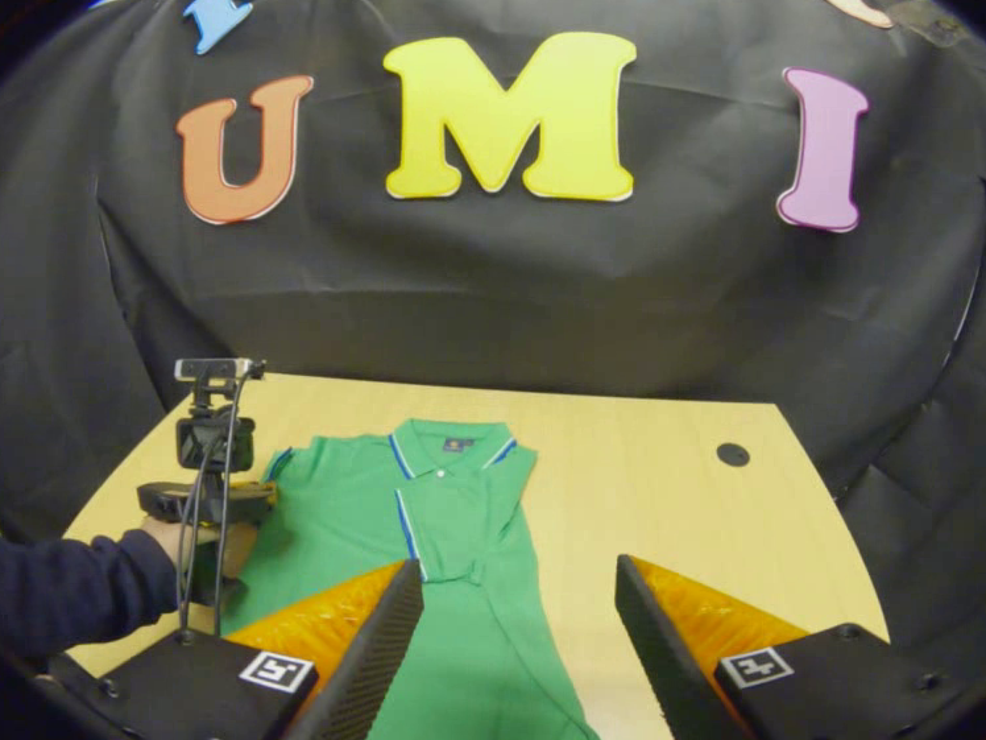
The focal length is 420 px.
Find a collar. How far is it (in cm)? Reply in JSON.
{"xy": [489, 433], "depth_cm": 62.4}
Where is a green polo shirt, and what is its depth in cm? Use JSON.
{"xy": [396, 495], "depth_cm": 50.7}
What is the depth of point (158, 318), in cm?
67.4
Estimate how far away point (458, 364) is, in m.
0.72
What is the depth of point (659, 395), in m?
0.73
